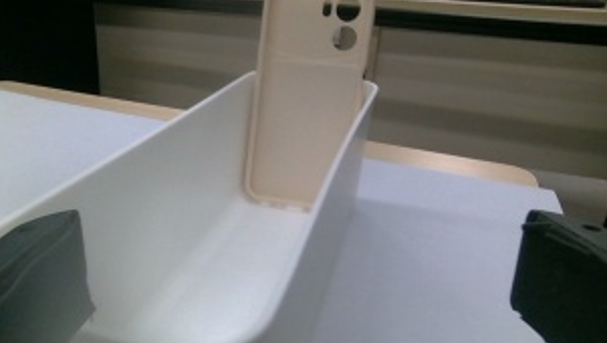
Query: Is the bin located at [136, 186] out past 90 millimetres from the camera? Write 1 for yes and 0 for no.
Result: 1
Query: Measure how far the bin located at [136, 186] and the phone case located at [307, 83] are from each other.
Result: approx 175 millimetres
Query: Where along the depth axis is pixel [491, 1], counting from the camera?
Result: Pixel [491, 1] sits about 1420 millimetres away.
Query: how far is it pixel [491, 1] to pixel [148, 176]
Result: Around 1464 millimetres, point to point.
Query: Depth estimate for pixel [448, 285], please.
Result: 281 millimetres, roughly.
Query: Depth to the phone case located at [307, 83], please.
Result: Around 338 millimetres.
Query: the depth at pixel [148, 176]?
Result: Depth: 212 millimetres.
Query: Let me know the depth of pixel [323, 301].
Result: It's roughly 259 millimetres from the lens.
